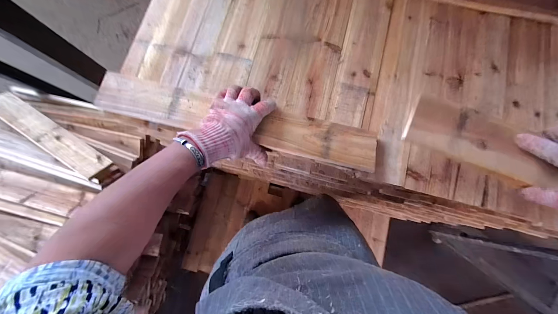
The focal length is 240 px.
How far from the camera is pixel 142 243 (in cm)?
27.9

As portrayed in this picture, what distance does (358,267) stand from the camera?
0.242 meters

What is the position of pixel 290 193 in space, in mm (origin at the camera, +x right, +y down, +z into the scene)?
(64, 191, 1261)

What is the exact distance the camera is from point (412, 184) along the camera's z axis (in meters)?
0.428

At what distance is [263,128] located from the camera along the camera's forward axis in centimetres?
42.4

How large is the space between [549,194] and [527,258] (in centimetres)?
189.3

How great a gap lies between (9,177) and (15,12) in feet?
2.071

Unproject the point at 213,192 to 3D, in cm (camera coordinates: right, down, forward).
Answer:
(-34.6, 18.7, 126.2)

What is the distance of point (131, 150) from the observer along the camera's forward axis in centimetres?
83.1

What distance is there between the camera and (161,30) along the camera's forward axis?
0.481m

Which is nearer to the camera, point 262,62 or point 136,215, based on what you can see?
point 136,215

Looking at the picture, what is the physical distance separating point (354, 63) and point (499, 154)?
0.281m

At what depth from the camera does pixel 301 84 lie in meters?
0.461

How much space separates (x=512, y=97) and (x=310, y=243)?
484 mm

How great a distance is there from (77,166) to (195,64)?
20.78 inches

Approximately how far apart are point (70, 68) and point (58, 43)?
0.061 metres

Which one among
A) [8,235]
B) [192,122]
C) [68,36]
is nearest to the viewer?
[192,122]

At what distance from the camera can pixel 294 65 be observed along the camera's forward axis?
469 millimetres

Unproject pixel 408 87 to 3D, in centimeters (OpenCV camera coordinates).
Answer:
(25.2, -13.5, 46.2)

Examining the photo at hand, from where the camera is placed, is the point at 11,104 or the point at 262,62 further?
the point at 11,104

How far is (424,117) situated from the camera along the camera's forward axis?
369mm

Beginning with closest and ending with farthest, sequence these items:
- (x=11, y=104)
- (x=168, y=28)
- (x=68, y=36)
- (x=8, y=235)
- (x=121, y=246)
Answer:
(x=121, y=246)
(x=168, y=28)
(x=8, y=235)
(x=11, y=104)
(x=68, y=36)

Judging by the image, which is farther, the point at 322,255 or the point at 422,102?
the point at 422,102
